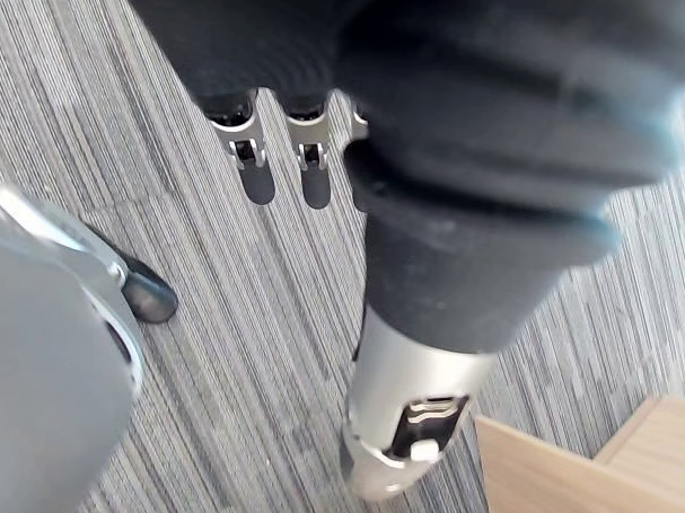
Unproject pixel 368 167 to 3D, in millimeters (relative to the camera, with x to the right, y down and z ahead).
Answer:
(4, -15, 58)

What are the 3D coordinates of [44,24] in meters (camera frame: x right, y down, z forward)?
(-0.426, -0.333, 0.506)

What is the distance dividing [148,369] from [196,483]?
20.1 cm

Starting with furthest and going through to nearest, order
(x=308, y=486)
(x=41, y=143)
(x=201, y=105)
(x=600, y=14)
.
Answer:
(x=308, y=486) → (x=41, y=143) → (x=201, y=105) → (x=600, y=14)

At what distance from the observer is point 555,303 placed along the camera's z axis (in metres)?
0.957

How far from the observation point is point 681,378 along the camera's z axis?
1227mm

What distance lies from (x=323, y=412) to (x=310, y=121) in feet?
2.028

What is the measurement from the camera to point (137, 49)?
553mm

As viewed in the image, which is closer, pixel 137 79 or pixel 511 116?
pixel 511 116

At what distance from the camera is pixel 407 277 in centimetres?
6.2

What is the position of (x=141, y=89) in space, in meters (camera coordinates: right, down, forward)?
(-0.311, -0.259, 0.552)

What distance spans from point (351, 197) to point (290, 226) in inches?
5.59

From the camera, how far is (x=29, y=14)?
499 mm

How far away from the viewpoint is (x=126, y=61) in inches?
21.49

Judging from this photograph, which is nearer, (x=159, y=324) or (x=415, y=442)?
(x=415, y=442)

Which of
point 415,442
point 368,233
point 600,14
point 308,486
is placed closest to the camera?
point 600,14

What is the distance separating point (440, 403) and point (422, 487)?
2.570ft

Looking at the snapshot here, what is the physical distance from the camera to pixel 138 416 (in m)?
0.521

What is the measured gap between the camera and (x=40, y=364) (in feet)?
0.504

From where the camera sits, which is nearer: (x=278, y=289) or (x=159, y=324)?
(x=159, y=324)

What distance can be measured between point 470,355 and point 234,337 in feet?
1.860

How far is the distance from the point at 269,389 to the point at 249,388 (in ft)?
0.110

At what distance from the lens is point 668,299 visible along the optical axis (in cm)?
123.5
